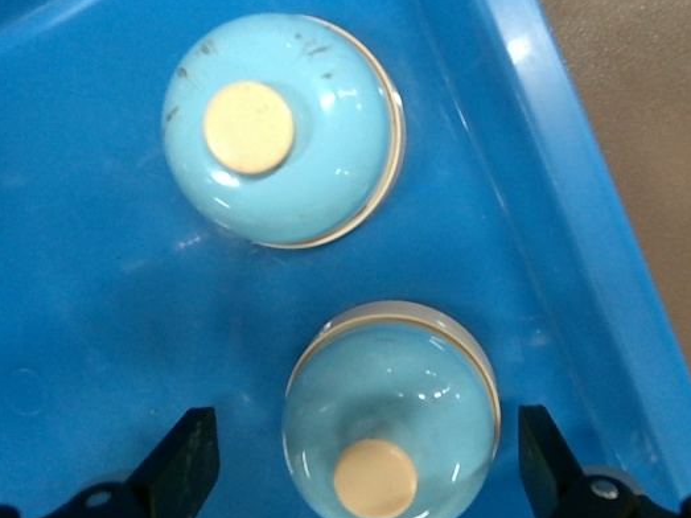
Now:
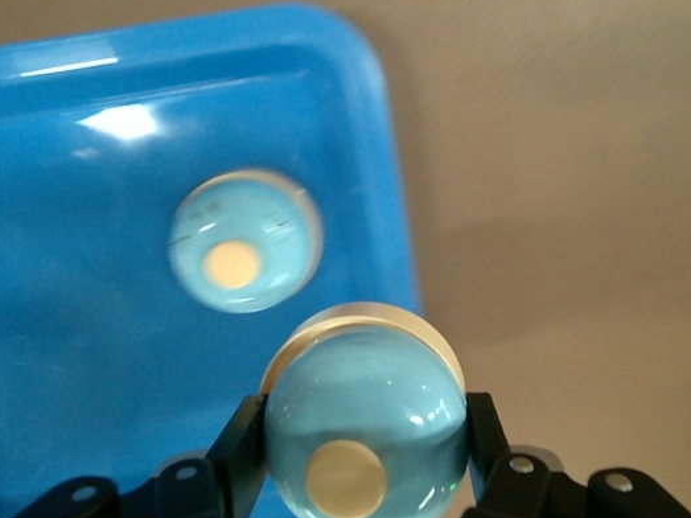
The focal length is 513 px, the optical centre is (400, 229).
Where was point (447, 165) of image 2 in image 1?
out of view
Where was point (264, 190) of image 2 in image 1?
[282, 16]
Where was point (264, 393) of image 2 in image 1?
on the gripper
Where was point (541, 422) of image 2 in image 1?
out of view
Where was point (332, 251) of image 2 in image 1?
[423, 141]
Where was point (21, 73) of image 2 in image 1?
out of view
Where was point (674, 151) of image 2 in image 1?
out of view
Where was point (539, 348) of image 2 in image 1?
out of view
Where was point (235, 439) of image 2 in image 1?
on the gripper
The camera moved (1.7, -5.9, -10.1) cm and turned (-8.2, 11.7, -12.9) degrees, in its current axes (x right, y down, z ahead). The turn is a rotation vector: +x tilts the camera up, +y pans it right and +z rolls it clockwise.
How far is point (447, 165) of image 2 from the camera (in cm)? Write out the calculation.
Match in image 1: out of view, so can't triangulate
Depth ≈ 24.1 cm
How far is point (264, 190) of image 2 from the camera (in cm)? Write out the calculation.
Match in image 1: (282, 16)
Lens distortion: small
Without the rotation = (282, 16) rotated by (8.2, -11.7, 12.9) degrees = (220, -131)
Disparity in y = -131 - 190 = -321 px
Pixels from centre = -131 - 229 = -360 px
Depth = (focal length × move down - pixels from centre × move ahead) / disparity = (513 × (-5.9) - (-360) × (-10.1)) / (-321) = (-3026.7 - 3636) / (-321) = -6662.7 / (-321) = 20.8 cm
